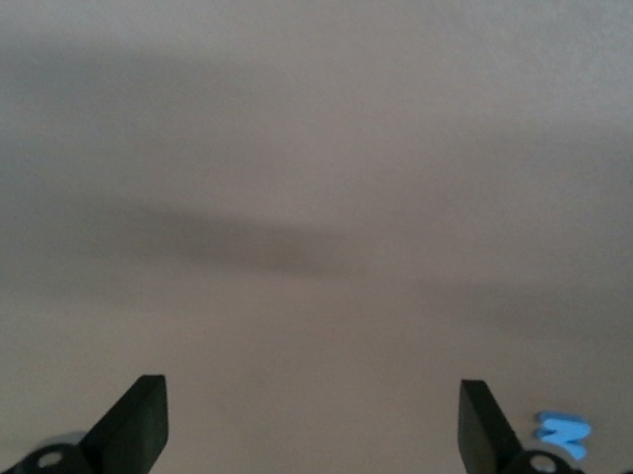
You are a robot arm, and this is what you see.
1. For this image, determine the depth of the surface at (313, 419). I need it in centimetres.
34.9 centimetres
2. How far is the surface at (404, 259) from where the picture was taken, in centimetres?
29.8 centimetres
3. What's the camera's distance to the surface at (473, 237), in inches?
11.4 inches
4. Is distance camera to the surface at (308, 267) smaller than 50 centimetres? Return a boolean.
true
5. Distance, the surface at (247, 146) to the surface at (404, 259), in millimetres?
114 millimetres
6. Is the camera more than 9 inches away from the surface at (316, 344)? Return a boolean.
true
